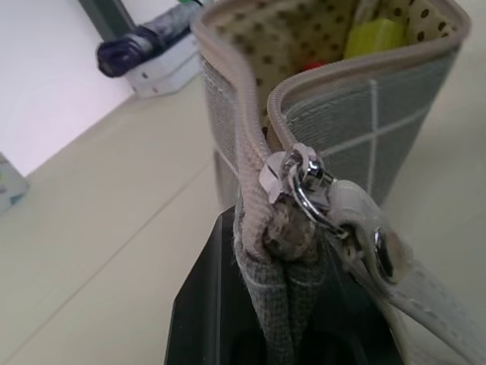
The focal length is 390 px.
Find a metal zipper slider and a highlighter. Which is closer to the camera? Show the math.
Metal zipper slider: pixel (288, 185), depth ≈ 6.0 cm
Highlighter: pixel (374, 37), depth ≈ 17.1 cm
Depths: 6.0 < 17.1
Closer to the camera: metal zipper slider
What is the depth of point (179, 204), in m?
0.30
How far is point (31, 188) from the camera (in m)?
0.53
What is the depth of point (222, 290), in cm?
6.3
